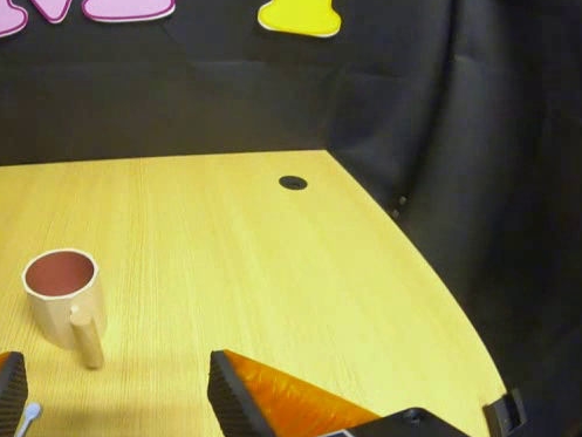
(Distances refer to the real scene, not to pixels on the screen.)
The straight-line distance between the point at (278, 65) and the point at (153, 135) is 27.5 centimetres.
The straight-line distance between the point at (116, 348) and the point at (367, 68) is 69.2 centimetres.
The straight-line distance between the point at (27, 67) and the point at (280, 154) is 51.7 centimetres.
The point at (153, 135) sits 64.4 centimetres from the camera.
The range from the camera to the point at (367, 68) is 70.3 centimetres.
